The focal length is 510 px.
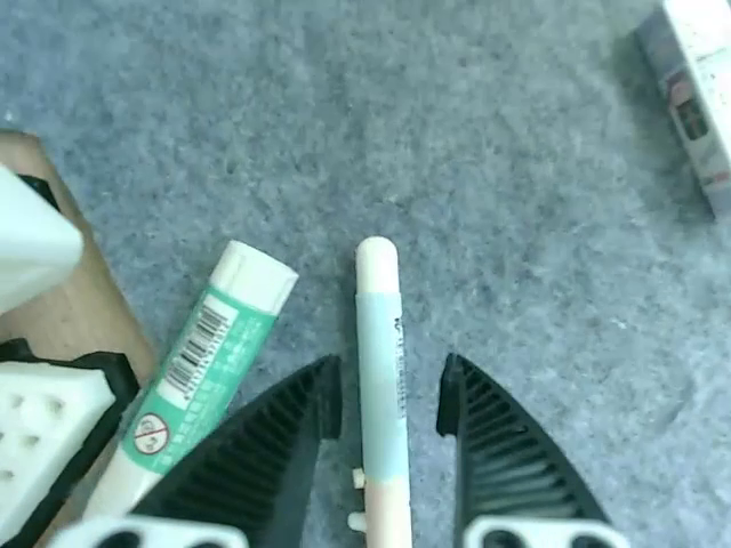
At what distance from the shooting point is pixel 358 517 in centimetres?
14.0

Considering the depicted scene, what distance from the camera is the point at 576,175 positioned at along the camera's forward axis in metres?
0.143

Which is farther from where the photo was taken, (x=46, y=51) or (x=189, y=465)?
(x=46, y=51)

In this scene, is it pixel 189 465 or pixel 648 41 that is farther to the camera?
pixel 648 41

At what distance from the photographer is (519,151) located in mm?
143

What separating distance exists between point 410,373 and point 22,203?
3.90 inches

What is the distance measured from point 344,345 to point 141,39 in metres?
0.102

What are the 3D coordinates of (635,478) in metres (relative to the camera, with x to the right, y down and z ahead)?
(0.070, 0.056, 0.141)

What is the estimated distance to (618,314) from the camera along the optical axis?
142 millimetres

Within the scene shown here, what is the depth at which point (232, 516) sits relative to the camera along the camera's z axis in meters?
0.079

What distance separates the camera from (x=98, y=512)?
0.406 feet

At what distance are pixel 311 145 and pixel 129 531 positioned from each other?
0.102 m

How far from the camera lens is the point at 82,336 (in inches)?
5.68

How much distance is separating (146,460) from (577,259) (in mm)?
122

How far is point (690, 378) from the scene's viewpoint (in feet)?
0.466

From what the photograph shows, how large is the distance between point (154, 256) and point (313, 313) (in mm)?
46

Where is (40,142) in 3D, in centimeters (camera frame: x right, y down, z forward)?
(-9.4, -3.7, 14.2)

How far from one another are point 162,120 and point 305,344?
0.073m

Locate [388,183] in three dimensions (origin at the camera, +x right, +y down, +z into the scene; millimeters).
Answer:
(3, -25, 142)

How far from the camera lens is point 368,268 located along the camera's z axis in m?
0.133
